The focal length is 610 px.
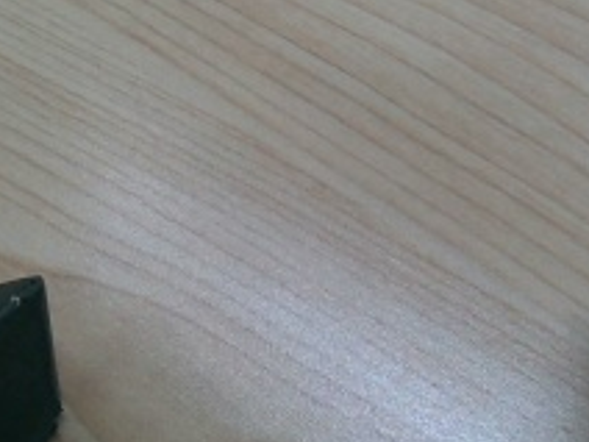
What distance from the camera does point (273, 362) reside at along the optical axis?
0.10m

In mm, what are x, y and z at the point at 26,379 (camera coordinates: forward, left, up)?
(75, 34, -20)

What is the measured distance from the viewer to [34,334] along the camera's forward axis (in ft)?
0.25

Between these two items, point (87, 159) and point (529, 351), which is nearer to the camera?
point (529, 351)

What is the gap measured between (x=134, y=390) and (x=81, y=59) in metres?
0.07

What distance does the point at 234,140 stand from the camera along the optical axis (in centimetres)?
12.1

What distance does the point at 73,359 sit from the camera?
9.9 centimetres

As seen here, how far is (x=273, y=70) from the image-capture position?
0.13 meters

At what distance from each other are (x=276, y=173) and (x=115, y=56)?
0.153ft

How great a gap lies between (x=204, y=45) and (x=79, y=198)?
0.04 metres

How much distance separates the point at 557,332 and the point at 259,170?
6.1cm

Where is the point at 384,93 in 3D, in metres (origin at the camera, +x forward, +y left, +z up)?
(0.127, -0.019, 0.026)

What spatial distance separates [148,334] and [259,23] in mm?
75

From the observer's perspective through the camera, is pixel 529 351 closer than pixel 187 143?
Yes

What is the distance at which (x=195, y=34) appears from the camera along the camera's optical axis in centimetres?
13.6

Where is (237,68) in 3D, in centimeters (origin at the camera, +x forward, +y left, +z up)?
(13.1, 1.2, 3.2)

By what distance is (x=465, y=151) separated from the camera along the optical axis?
0.392ft

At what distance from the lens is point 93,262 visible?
108 mm

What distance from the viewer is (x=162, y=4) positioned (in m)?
0.14

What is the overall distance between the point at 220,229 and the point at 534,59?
0.08 meters

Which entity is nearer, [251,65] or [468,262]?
[468,262]
